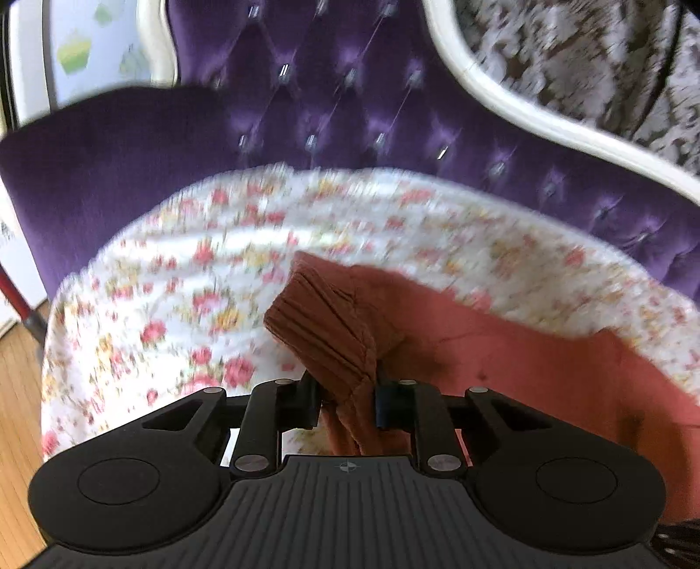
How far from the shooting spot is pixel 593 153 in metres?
0.376

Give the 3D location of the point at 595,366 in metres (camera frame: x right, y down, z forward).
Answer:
(0.220, 0.065, 0.224)

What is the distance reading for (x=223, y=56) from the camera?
35.6 cm

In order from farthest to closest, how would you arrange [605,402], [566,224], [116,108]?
[566,224] → [116,108] → [605,402]

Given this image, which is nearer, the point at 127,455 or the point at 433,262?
the point at 127,455

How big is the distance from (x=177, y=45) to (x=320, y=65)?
220 millimetres

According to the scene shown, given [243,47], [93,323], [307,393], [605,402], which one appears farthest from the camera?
[243,47]

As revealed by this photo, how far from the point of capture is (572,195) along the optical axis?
0.410 m

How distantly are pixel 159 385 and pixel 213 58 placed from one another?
437 millimetres

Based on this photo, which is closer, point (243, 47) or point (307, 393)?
point (307, 393)

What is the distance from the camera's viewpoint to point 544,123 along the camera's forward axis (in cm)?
39.4

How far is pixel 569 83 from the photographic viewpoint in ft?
1.218

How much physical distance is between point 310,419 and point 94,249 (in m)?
0.338

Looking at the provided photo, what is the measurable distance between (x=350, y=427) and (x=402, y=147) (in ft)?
1.477

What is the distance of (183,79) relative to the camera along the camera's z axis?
0.358 meters

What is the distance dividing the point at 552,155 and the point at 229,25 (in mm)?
524

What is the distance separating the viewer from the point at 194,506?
0.045m

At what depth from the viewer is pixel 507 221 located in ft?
1.334

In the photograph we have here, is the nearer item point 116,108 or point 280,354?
point 280,354

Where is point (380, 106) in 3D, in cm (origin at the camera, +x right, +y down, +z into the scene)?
(5.0, -28.4, 43.6)

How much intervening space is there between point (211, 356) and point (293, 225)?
0.176 meters

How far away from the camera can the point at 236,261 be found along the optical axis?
0.295 metres

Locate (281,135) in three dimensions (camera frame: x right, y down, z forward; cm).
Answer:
(-10.2, -24.3, 45.6)
